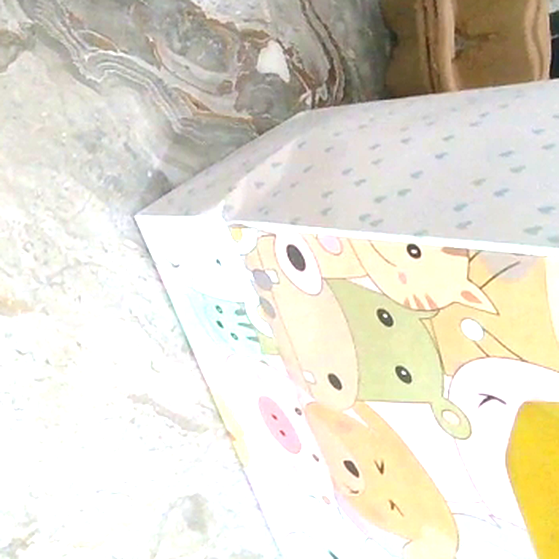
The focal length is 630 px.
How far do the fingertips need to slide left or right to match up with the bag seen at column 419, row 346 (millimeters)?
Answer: right: 60
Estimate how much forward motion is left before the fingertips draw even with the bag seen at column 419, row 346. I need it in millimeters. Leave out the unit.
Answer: 65
